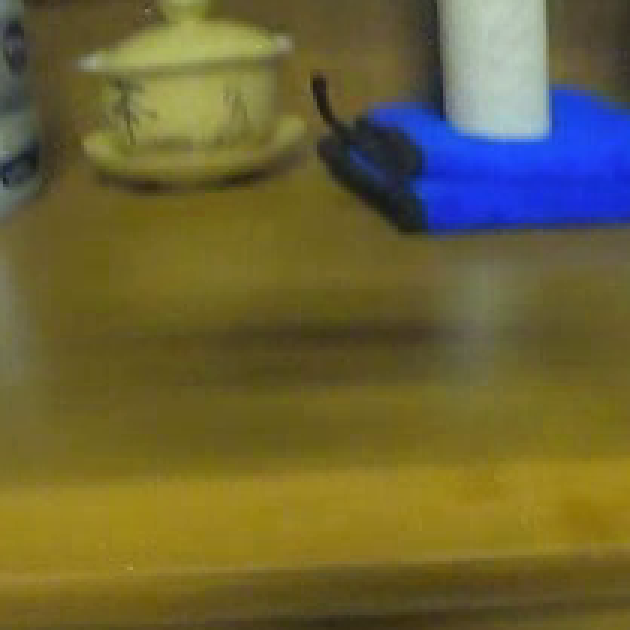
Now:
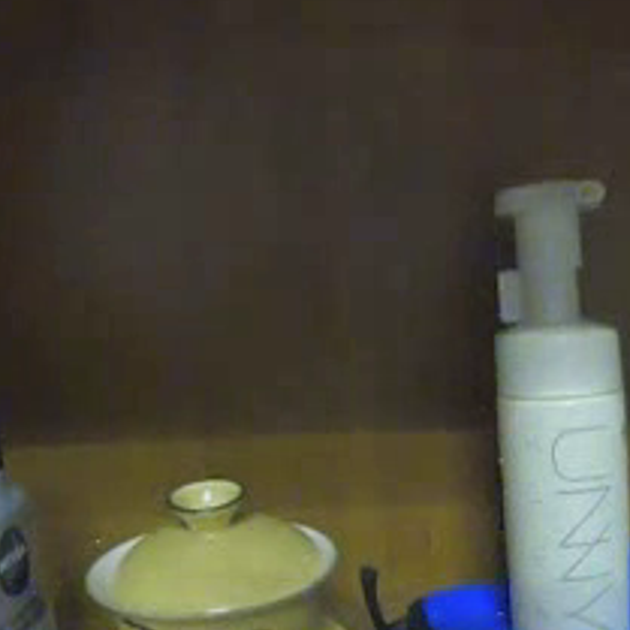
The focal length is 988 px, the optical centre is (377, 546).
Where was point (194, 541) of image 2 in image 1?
[173, 28]
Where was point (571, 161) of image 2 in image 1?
out of view
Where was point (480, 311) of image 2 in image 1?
out of view
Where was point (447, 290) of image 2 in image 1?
out of view
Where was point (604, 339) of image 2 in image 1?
out of view
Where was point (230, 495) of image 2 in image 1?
out of view
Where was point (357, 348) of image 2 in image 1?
out of view
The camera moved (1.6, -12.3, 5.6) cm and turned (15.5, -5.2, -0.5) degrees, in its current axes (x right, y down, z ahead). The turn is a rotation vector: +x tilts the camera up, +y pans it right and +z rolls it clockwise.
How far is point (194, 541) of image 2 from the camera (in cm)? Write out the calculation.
Match in image 1: (173, 28)
Lens distortion: too large to triangulate
Estimated depth: about 31.7 cm
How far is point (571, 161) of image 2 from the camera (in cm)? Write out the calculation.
Match in image 1: out of view, so can't triangulate
Estimated depth: about 35.8 cm
